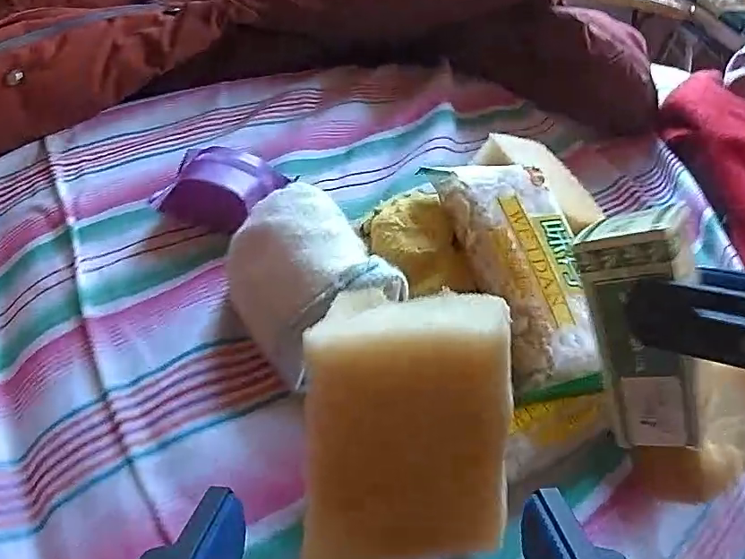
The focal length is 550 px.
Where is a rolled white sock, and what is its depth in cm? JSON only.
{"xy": [299, 270], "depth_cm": 19.0}
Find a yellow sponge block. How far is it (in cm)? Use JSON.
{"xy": [406, 433], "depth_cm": 14.3}
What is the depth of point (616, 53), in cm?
34.1
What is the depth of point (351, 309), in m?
0.17
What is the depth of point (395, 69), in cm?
39.4
